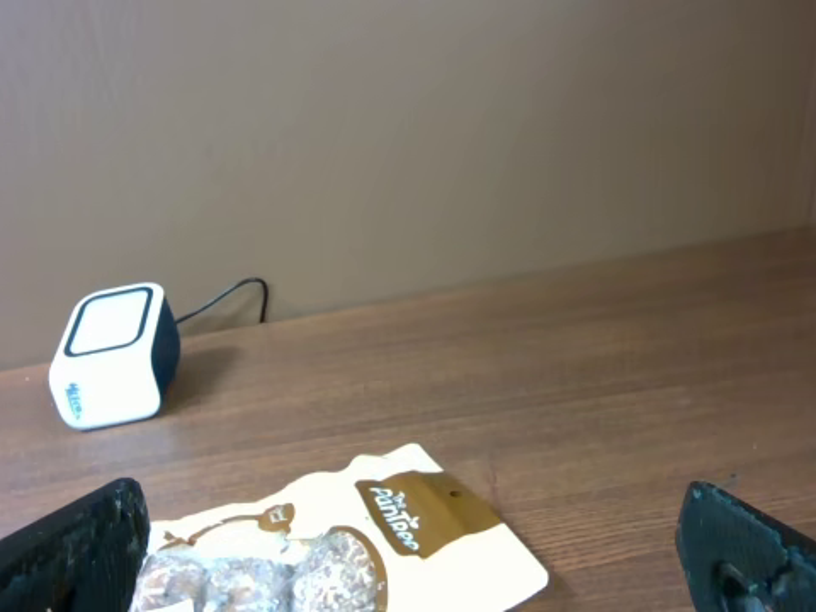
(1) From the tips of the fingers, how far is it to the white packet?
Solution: It's 217 mm.
